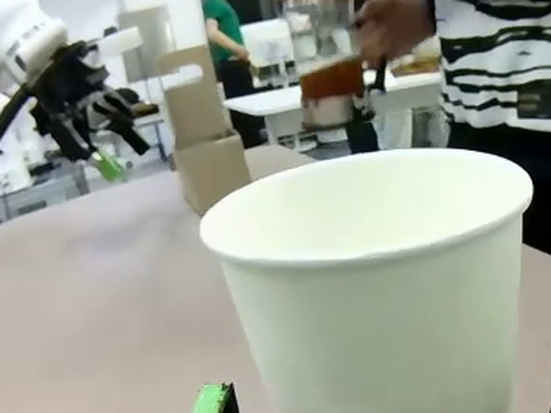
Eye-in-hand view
From where the picture was taken, pixel (402, 340) is about 0.116 meters away.
Ranking pixel (123, 395) and pixel (455, 337) by depth, the farther comes out as pixel (123, 395).
The distance between the camera and the white paper cup at (377, 328) comes out to 0.115 meters.
The camera is separated from pixel (183, 2) by 6.341 meters.
Pixel (123, 395) and the white paper cup at (377, 328) sit about 0.310 meters from each other.
